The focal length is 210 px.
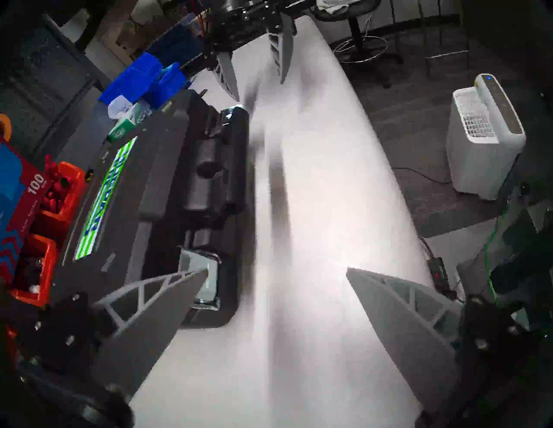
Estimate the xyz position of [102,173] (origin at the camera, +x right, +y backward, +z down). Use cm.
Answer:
(-23.1, -24.8, -5.5)

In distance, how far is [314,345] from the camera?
15.5 centimetres

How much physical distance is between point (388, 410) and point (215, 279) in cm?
15.7

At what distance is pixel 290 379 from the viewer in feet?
0.490

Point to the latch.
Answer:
[206, 281]

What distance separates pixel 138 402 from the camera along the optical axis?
19.3cm

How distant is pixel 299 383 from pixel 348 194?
0.549 ft

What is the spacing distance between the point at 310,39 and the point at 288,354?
21.62 inches

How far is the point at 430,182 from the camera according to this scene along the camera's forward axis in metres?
1.000

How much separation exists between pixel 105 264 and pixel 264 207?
0.160m

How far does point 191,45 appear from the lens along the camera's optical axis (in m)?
0.704

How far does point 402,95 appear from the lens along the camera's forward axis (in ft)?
4.306

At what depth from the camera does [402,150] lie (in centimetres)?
115.1

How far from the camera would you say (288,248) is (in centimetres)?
20.3

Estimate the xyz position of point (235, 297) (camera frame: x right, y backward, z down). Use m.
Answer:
(-0.037, -0.191, 0.077)

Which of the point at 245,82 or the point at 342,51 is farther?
the point at 342,51

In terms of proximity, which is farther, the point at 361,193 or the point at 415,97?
the point at 415,97

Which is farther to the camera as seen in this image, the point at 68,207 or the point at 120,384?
the point at 68,207
